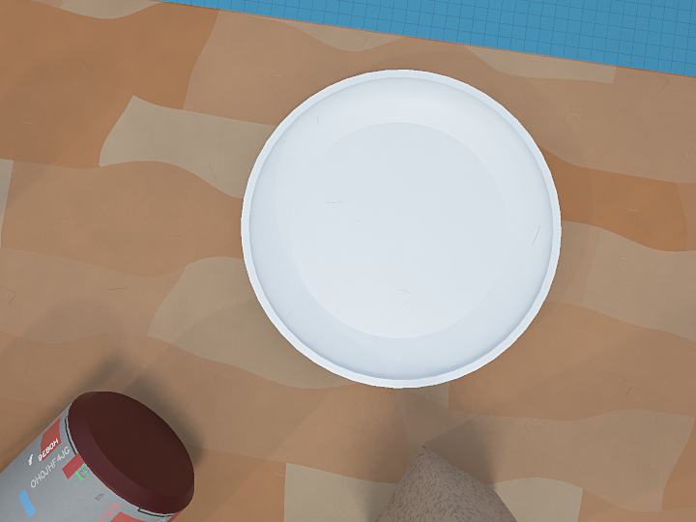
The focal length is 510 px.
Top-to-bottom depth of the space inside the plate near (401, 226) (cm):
1.2
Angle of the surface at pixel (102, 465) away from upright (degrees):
45
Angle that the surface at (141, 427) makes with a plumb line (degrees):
0
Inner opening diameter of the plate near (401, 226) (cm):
14.6
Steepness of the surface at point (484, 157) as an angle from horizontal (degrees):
14
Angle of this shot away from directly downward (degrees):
3
